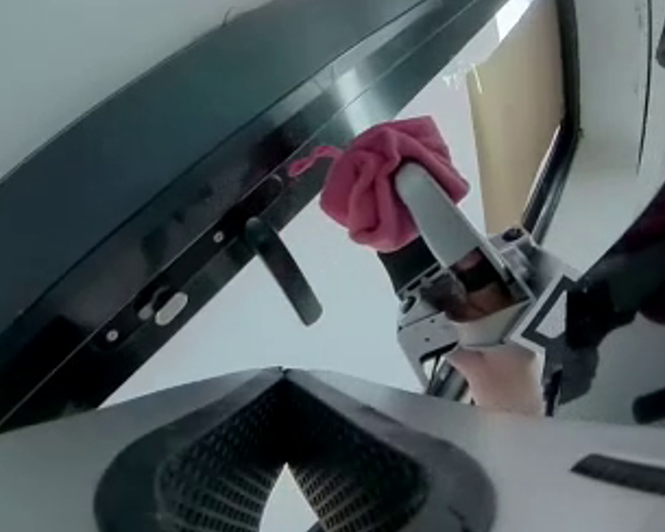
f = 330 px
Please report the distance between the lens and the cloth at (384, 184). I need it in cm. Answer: Approximately 22.3 cm
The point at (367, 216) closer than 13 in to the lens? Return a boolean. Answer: True
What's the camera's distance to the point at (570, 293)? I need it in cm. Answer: Approximately 21.2 cm
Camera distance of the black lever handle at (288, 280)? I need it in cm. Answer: Approximately 27.1 cm
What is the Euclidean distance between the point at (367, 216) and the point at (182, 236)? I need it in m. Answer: Approximately 0.128 m
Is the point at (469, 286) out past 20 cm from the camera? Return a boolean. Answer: True
